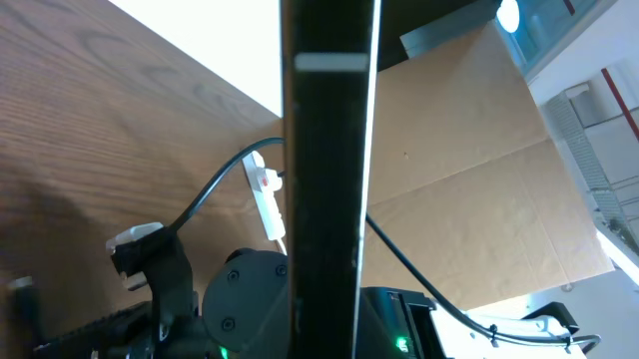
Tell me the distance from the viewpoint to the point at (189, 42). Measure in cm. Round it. 63 cm.
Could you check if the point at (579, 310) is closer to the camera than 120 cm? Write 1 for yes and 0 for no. 0
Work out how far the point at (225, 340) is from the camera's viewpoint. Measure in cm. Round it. 16 cm.
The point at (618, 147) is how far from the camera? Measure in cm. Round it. 245 cm.
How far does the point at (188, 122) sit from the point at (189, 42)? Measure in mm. 174 mm.
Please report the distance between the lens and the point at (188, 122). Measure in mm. 573 mm.
